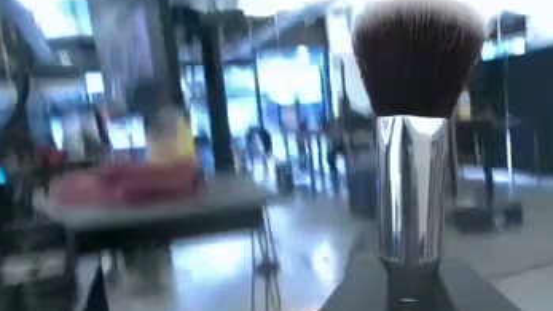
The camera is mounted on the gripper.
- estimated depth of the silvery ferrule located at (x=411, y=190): 0.09 m
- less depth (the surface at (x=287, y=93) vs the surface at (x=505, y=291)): the surface at (x=505, y=291)
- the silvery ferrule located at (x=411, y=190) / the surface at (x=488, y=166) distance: 4.98 m
